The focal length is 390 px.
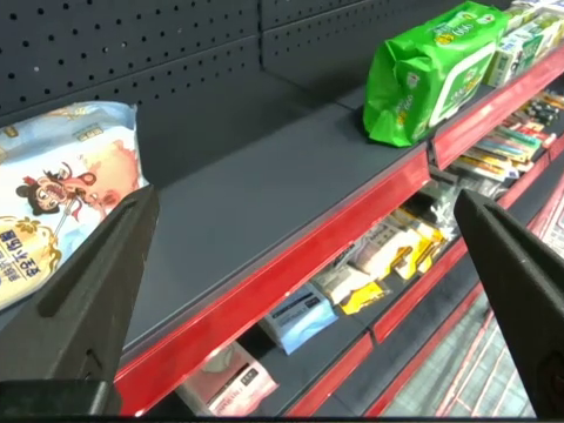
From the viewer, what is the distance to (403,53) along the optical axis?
0.391 m

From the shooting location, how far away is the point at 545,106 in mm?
1318

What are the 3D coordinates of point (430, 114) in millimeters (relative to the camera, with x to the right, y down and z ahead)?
(162, -106, 428)

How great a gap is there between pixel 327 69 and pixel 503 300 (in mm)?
572

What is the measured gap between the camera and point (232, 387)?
2.041 feet

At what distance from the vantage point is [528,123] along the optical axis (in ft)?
4.032

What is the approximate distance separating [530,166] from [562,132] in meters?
0.262

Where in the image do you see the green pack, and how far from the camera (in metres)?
[429,71], 0.377 metres

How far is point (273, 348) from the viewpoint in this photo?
0.706 metres

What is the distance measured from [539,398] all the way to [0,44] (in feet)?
1.701

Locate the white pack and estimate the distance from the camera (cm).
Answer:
(0, 235), 25.5 cm

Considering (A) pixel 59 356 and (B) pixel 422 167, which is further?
(B) pixel 422 167

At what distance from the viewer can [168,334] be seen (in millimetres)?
282

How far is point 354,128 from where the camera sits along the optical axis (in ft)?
1.570

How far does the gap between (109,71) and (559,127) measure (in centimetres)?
133.1

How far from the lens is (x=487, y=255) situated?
0.367ft

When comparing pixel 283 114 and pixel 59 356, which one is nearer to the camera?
pixel 59 356

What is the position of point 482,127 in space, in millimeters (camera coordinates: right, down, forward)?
(266, -112, 519)

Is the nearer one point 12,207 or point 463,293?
point 12,207
